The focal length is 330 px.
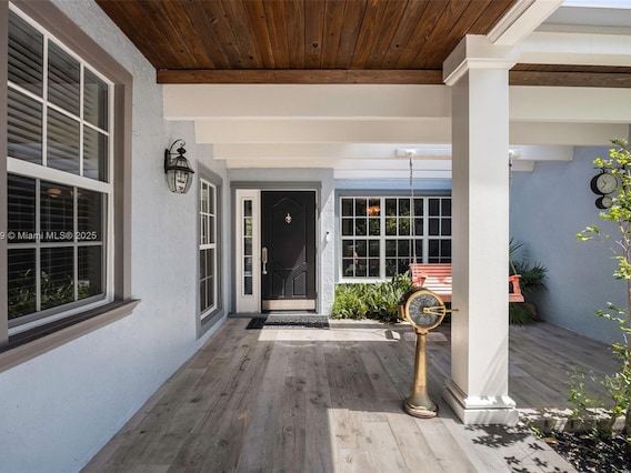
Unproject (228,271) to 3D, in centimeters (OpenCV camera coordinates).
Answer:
(-146, 58, 553)

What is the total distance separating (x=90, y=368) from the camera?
194 cm

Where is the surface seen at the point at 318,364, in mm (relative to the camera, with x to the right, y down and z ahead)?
(27, 1356, 3513)

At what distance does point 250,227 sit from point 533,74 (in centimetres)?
432

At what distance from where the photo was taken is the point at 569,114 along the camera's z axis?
3.07 meters

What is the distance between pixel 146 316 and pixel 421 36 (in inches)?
117

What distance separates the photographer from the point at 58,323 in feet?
5.66

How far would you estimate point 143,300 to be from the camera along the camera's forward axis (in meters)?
2.60

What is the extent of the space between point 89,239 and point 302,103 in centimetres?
195

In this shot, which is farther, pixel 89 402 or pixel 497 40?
pixel 497 40

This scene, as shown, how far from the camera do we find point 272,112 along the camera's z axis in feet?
9.59

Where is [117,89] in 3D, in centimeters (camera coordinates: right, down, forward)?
(-140, -104, 233)

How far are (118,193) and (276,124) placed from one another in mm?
1986

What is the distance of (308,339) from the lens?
4397 mm

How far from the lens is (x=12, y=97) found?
1517 millimetres

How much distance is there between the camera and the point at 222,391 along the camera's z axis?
2.89m

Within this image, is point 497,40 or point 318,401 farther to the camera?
point 318,401

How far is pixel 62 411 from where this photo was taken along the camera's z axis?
1.72 metres

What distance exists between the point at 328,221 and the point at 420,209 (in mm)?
2383

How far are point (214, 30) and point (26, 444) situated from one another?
257 centimetres

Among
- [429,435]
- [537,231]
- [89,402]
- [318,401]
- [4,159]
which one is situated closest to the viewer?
[4,159]

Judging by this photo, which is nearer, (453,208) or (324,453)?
(324,453)

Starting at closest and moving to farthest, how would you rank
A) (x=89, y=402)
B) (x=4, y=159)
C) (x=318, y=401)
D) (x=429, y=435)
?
(x=4, y=159)
(x=89, y=402)
(x=429, y=435)
(x=318, y=401)
